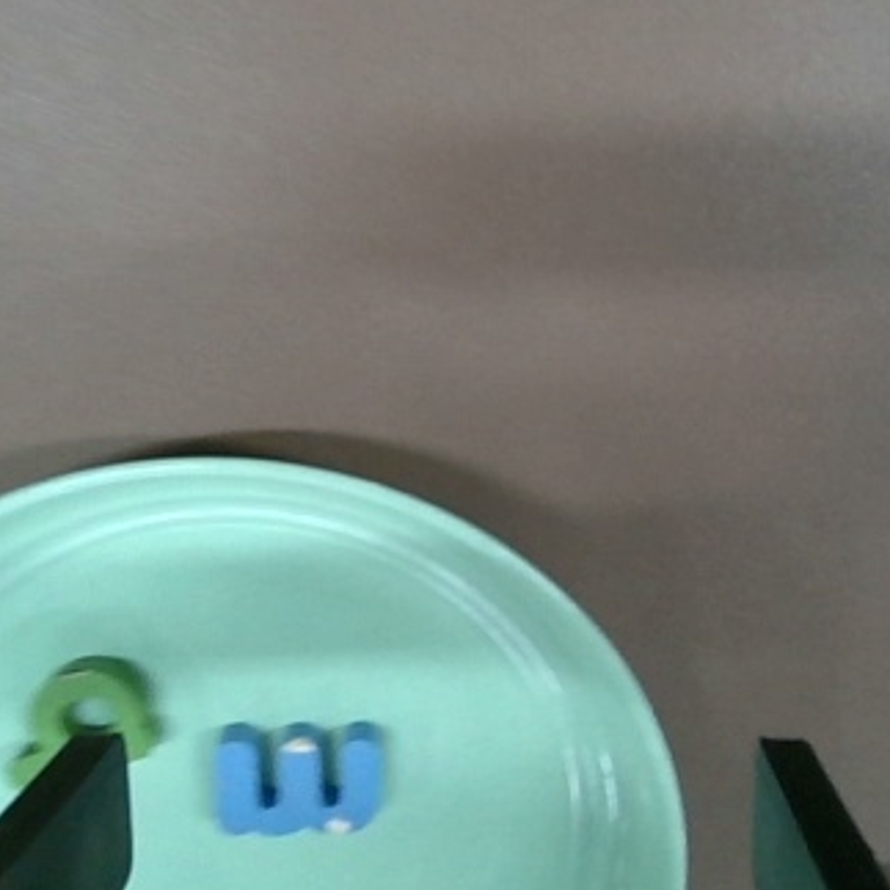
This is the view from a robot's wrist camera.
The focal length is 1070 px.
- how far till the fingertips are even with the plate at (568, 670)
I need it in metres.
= 0.070
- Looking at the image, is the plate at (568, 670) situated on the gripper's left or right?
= right
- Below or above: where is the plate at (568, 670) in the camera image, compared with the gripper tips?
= above
